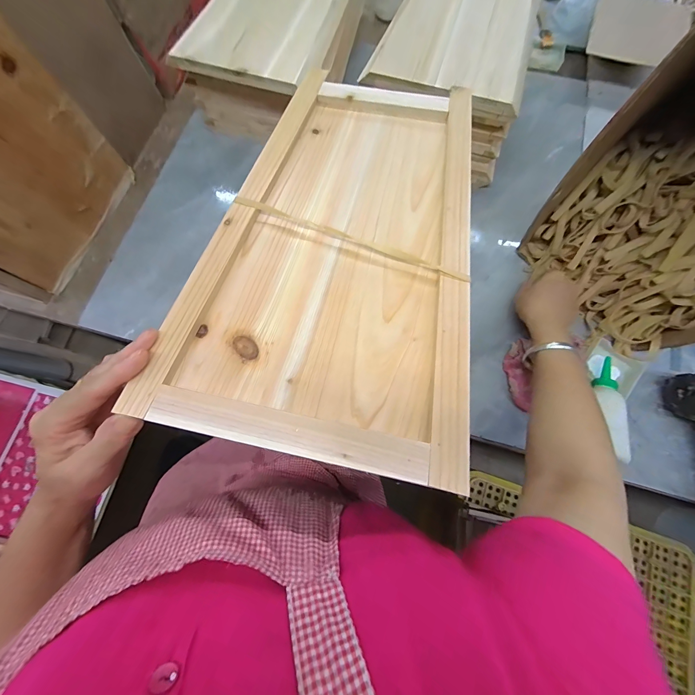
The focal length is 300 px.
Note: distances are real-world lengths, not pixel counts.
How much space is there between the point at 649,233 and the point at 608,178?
0.098m

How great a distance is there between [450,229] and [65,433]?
1.187 feet

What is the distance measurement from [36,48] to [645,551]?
1505 millimetres

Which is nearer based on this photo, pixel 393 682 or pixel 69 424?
pixel 393 682

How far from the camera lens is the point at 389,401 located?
23.2 cm

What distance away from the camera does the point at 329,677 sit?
148mm

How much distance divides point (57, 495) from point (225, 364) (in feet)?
0.523

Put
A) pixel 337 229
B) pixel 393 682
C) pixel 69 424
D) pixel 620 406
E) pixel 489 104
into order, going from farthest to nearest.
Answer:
pixel 489 104, pixel 620 406, pixel 337 229, pixel 69 424, pixel 393 682

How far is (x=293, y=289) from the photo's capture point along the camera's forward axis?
27.1 centimetres

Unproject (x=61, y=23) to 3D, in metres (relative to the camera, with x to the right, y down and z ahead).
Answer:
(-0.424, -0.481, 0.442)

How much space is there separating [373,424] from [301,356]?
80mm

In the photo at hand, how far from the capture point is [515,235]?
1.782 feet

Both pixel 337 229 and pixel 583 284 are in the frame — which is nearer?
pixel 337 229

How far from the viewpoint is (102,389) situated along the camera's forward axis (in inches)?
8.68

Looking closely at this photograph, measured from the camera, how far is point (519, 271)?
1.715 ft

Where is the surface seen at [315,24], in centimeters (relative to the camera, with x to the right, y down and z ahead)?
(-5.3, -53.9, 49.7)

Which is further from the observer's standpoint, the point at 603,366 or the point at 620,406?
the point at 603,366

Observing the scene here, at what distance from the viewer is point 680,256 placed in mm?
392

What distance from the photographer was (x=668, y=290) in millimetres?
396

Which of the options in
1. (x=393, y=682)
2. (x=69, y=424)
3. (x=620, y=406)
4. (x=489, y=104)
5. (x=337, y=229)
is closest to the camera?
(x=393, y=682)

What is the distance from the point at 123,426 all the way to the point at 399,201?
319 mm

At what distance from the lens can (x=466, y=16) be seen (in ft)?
1.612

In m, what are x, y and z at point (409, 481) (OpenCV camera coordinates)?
(0.042, 0.091, 0.202)
